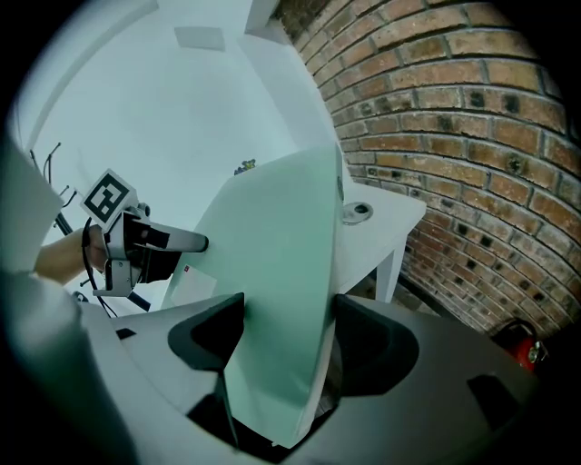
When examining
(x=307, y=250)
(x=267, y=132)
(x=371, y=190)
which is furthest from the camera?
(x=267, y=132)

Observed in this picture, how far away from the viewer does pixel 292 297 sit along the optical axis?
8.6 cm

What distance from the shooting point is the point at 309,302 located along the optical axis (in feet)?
0.263

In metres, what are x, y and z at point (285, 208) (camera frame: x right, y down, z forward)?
(-0.003, -0.018, 0.121)

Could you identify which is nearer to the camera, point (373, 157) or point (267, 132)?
point (373, 157)

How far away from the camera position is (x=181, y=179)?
510 millimetres

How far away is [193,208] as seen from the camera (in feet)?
1.908

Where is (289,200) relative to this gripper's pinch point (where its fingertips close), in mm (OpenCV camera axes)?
(7, -79, 17)

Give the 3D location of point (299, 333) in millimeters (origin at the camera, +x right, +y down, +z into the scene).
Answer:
(6, 64, 70)

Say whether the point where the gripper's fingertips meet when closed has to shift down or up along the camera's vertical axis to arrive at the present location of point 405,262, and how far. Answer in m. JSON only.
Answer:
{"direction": "down", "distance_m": 0.116}

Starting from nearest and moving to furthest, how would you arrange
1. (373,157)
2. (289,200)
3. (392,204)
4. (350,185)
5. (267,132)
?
(289,200), (392,204), (350,185), (373,157), (267,132)

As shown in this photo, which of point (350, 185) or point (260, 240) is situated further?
point (350, 185)

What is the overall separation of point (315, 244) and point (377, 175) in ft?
1.778

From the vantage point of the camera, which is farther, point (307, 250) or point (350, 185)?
point (350, 185)

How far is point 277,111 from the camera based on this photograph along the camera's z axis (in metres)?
0.422

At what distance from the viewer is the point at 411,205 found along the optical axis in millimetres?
183

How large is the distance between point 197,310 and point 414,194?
584 mm

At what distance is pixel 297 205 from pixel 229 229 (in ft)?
0.251

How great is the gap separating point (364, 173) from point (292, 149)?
12.80 inches

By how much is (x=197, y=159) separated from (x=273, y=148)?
35.7 centimetres

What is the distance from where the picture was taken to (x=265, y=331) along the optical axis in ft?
0.258

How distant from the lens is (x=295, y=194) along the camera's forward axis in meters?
0.124

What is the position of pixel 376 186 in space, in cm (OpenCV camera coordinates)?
(36.9, -17.5, 50.6)

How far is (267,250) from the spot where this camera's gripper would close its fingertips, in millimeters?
37

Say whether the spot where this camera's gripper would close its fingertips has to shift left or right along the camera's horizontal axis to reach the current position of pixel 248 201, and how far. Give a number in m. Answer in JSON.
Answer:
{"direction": "left", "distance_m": 0.038}

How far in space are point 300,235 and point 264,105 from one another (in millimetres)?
628

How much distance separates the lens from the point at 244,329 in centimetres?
8.4
